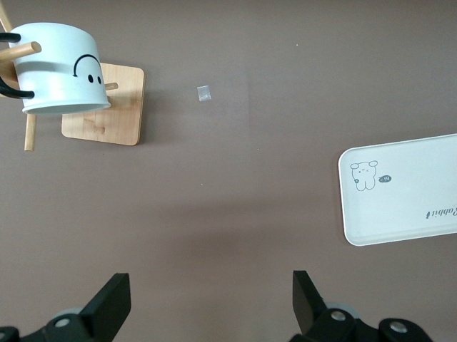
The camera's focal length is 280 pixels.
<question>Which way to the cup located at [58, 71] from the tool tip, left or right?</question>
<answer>left</answer>
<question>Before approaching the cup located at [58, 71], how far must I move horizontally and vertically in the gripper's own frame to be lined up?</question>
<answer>left: 17.5 cm; up: 16.0 cm</answer>
